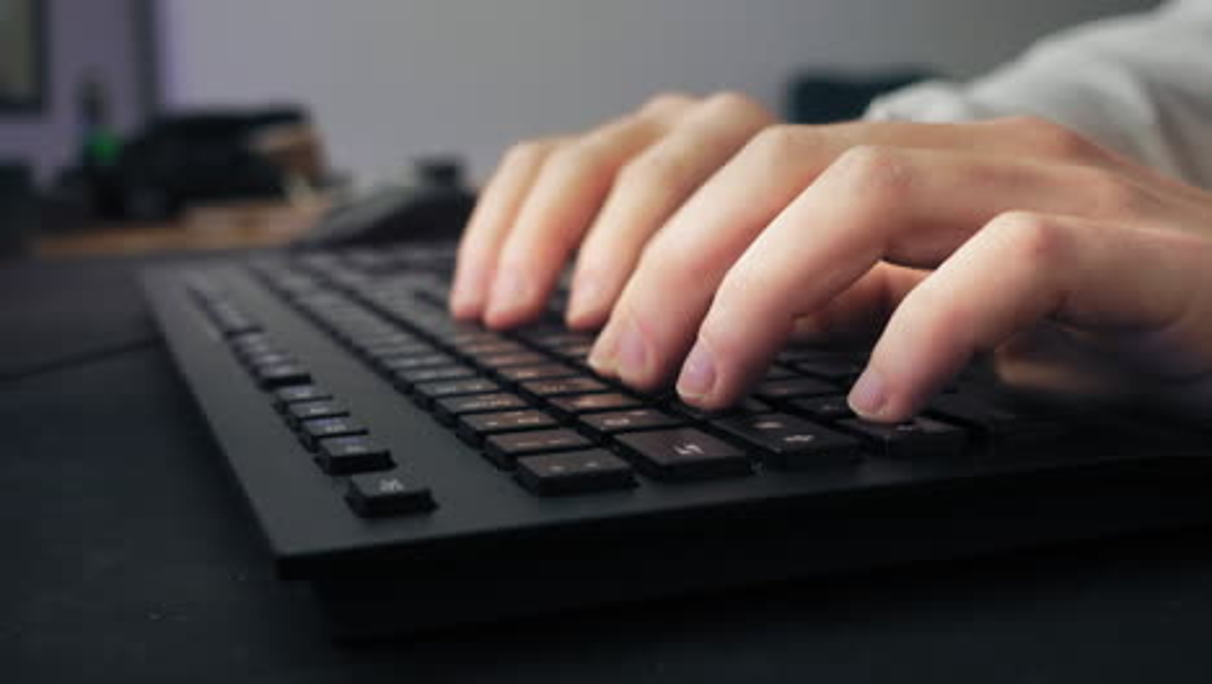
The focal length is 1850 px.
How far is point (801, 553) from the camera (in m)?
0.215
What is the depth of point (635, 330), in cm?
26.8
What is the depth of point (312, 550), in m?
0.194
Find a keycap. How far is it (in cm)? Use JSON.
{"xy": [791, 441], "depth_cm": 22.4}
